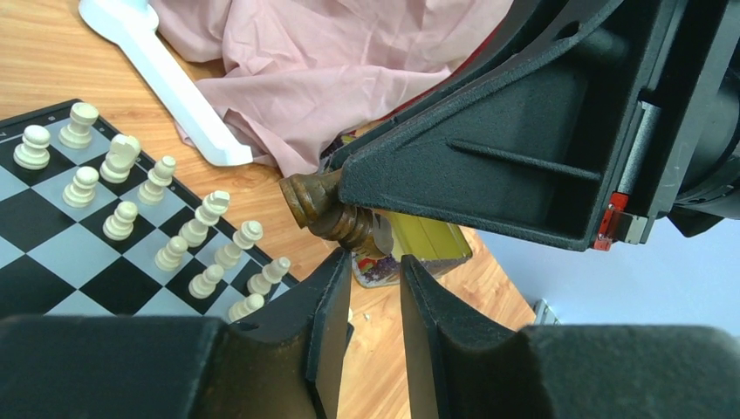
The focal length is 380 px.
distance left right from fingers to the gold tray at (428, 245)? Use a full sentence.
Taken left-right from the claw, the gold tray at (428, 245) is located 0.068 metres to the right.
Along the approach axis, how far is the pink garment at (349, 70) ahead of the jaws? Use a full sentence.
The forward distance from the fingertips along the approach axis to the pink garment at (349, 70) is 0.294 metres.
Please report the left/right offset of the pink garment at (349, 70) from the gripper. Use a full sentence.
Measured sideways from the fingers, the position of the pink garment at (349, 70) is 0.034 metres to the left.
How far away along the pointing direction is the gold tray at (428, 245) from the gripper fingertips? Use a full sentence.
The gripper's remaining advance to be level with the gold tray at (428, 245) is 0.223 metres.
